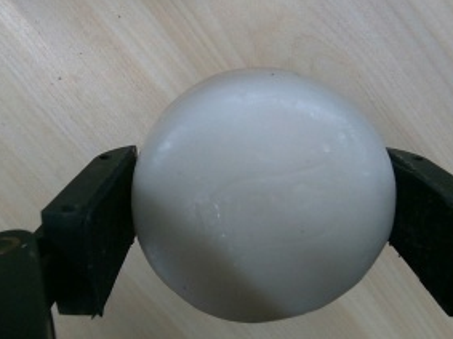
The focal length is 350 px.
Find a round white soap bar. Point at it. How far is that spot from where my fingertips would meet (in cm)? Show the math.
Where the fingertips would meet: pixel (254, 167), depth ≈ 11.2 cm
Round white soap bar: pixel (263, 181), depth ≈ 7.0 cm
Ahead = object depth - fingertip depth = 7.0 - 11.2 = -4.2 cm
Right of the fingertips ≈ -0.1 cm
Down from the fingertips ≈ 0.0 cm
Straight-line distance = √(ahead² + right² + down²) = √((-4.2)² + (-0.1)² + 0.0²) = 4.2 cm
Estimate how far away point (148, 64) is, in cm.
17.2
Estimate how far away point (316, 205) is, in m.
0.071
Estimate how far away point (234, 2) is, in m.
0.166
